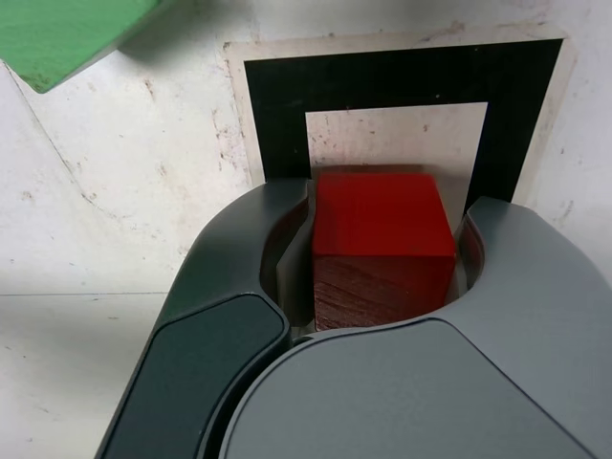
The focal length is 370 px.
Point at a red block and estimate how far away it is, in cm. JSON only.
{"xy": [383, 244], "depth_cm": 10.3}
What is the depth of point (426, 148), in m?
0.136
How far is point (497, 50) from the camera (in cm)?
11.3
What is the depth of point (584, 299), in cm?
6.7
